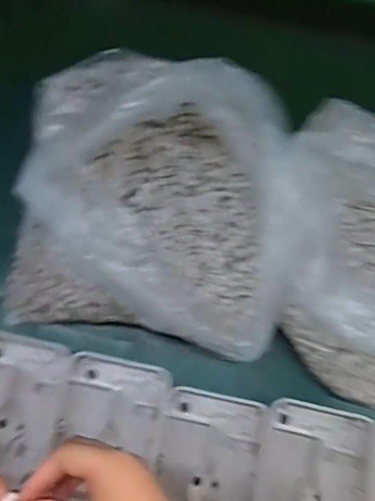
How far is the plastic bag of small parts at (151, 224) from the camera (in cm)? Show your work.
Edge pixels: (220, 58), (220, 356)
Physical size ≈ 27.8 cm
Size in pixels = 356 - 58 = 298 px
Focal length ≈ 480 px
Depth = focal length * physical size / size in pixels = 480 * 27.8 / 298 = 44.8 cm
